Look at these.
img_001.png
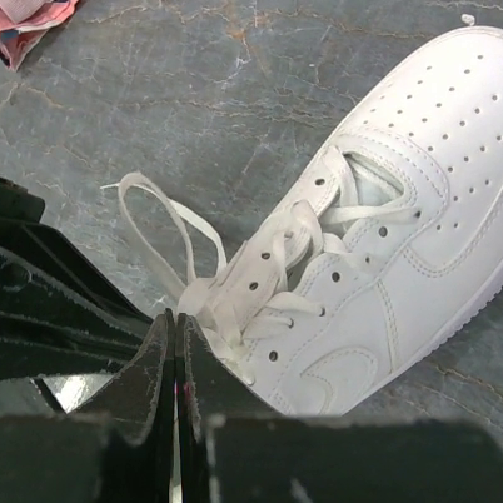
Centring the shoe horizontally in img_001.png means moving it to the left.
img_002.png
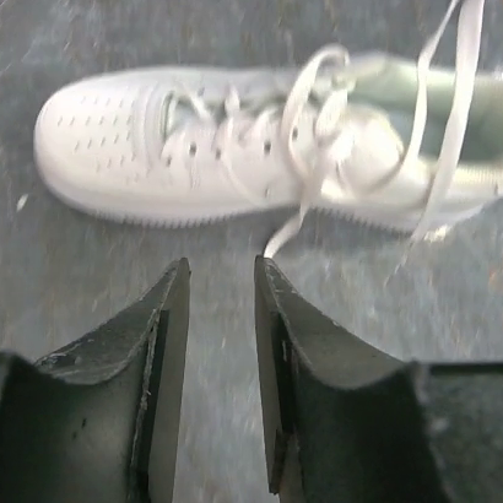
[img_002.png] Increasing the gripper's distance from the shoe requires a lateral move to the right.
